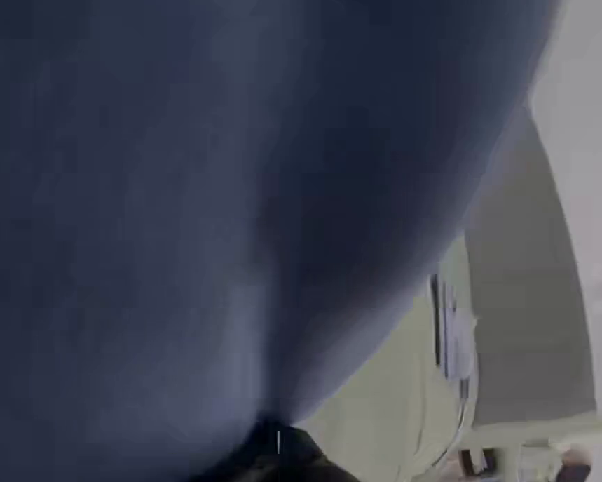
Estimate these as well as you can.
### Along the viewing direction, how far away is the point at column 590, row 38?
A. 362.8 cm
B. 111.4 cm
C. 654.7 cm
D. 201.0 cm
B

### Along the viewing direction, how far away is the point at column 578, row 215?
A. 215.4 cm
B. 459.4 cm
A

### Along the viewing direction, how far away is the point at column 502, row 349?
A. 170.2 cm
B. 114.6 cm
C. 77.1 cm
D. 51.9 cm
C

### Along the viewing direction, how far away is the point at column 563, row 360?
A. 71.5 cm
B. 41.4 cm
A

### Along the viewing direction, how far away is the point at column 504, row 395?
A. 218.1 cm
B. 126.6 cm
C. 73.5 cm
C

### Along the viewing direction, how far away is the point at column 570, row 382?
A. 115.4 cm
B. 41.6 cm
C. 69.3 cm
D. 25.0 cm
C

